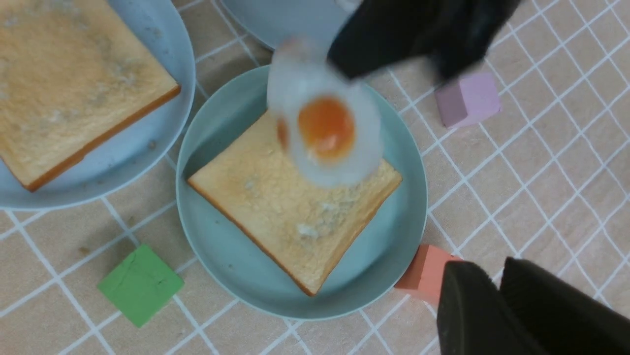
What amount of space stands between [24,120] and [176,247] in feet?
0.392

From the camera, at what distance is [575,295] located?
0.099 metres

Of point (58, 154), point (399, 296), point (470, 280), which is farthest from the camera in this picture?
point (399, 296)

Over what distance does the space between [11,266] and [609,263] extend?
47.6 centimetres

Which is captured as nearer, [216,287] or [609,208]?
[216,287]

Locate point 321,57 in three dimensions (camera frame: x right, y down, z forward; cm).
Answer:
(0.2, -7.0, 25.0)

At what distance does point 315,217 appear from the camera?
1.029 ft

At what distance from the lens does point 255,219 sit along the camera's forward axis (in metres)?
0.299

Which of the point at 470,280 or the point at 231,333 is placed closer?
the point at 470,280

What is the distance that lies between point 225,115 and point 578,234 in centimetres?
33.0

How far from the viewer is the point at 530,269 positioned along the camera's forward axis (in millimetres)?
108

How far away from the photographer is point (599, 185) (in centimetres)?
42.8

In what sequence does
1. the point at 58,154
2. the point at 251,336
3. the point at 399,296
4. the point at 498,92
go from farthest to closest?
1. the point at 498,92
2. the point at 399,296
3. the point at 251,336
4. the point at 58,154

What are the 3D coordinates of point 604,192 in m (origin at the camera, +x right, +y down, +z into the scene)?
(0.274, 0.009, 0.428)

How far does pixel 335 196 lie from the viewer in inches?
12.67

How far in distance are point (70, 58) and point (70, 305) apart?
0.508 feet

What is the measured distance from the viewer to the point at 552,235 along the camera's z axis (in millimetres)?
398

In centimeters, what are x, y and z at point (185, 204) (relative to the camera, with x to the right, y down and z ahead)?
(-8.7, 1.4, 29.5)

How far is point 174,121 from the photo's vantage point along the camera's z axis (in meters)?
0.307

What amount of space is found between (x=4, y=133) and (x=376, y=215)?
25.3 cm

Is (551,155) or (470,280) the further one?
(551,155)

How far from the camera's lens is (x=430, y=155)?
37.6 centimetres
